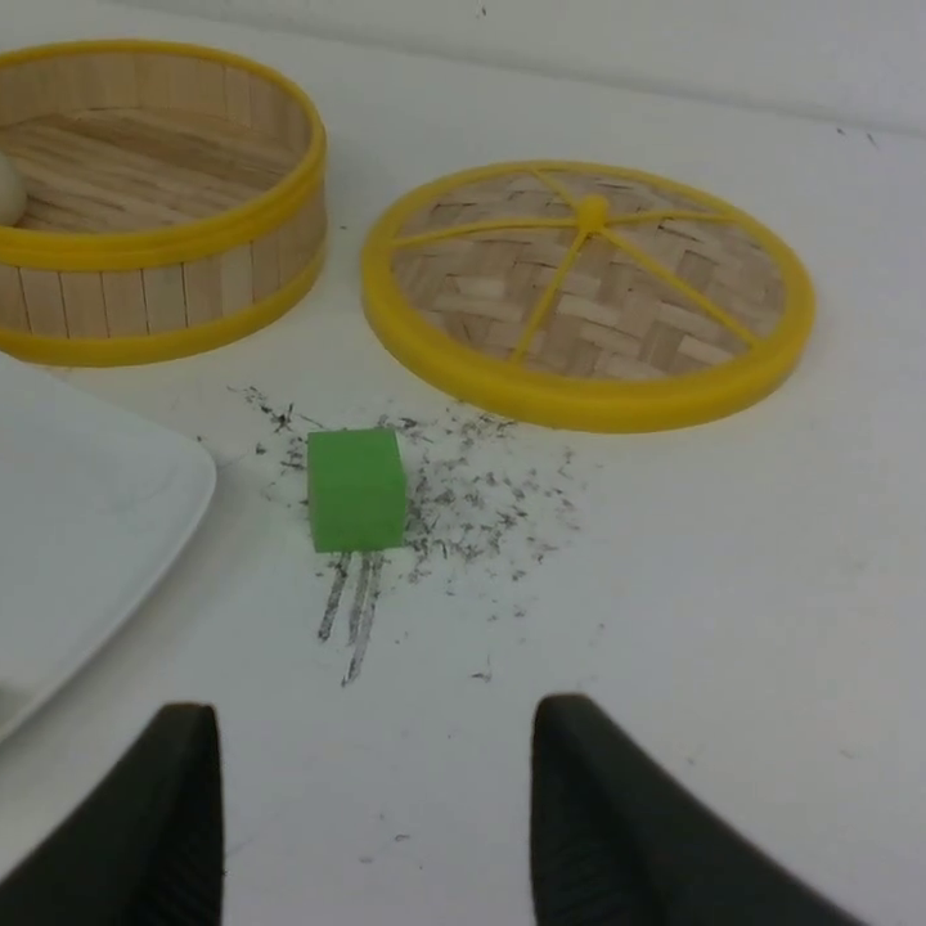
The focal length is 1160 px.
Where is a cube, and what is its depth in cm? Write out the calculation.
Pixel: (356, 471)
Edges: (355, 429), (359, 551)
Size in pixels = √((359 - 355)² + (551 - 429)²) = 122 px
True size ≈ 4.8 cm
Distance = focal length · true size / size in pixels = 1160 · 4.8 / 122 = 45.6 cm
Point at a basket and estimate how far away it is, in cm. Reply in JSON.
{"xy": [162, 139], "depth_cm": 65.1}
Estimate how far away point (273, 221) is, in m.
0.54
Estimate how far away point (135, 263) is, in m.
0.51
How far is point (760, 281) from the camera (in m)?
0.57
